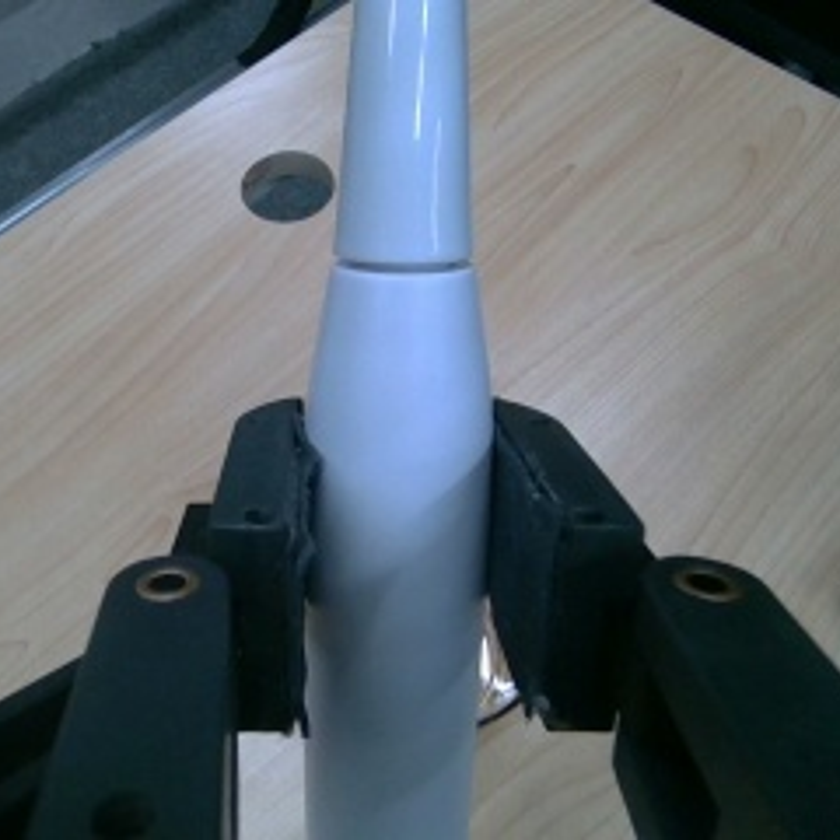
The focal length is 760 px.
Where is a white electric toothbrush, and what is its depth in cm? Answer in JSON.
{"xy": [400, 383], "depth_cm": 8.8}
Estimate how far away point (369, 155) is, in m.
0.087
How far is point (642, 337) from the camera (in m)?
0.349
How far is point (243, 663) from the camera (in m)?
0.077
